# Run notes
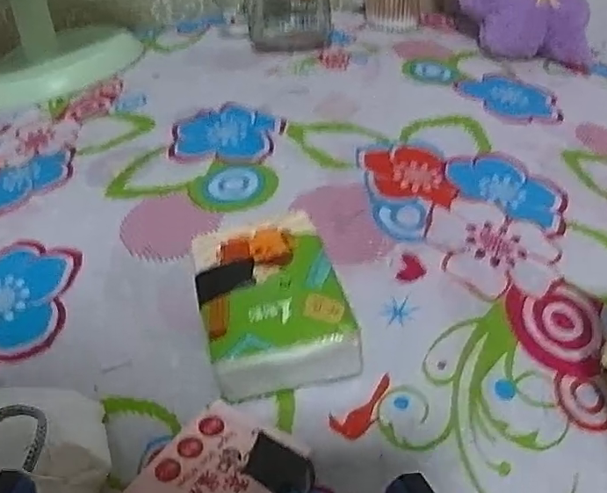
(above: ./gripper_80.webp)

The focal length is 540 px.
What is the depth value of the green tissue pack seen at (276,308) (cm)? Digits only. 18.9
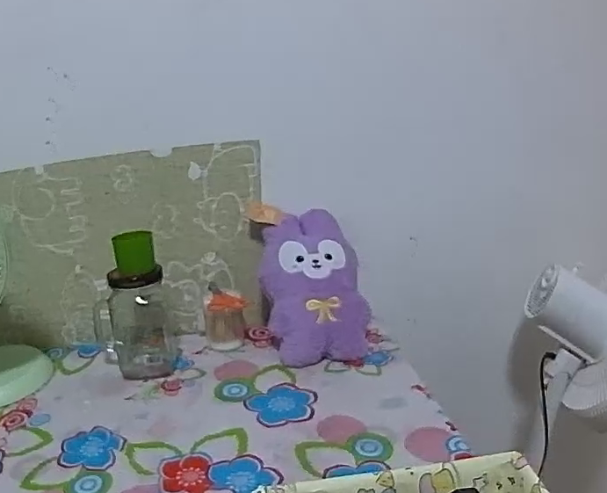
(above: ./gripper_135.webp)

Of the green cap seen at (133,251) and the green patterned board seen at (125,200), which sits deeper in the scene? green patterned board
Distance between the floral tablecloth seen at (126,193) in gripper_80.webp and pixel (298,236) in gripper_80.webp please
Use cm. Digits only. 12.8
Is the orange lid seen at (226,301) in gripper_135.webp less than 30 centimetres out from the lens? No.
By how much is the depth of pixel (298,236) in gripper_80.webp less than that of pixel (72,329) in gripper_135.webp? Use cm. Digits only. 56.1
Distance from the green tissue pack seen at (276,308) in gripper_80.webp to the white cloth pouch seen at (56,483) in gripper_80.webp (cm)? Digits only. 9.5
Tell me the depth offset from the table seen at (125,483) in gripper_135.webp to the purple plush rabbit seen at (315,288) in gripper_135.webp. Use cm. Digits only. 24.5
